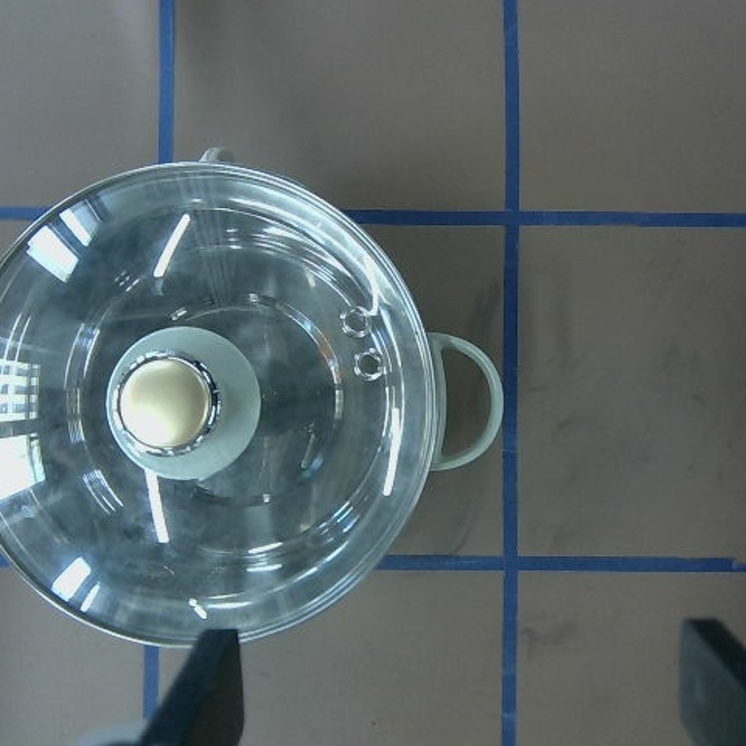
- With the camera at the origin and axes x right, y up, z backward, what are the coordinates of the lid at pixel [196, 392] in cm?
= (-9.0, -1.0, -30.6)
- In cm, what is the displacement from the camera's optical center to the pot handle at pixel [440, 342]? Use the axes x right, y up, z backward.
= (1.9, 1.4, -40.2)
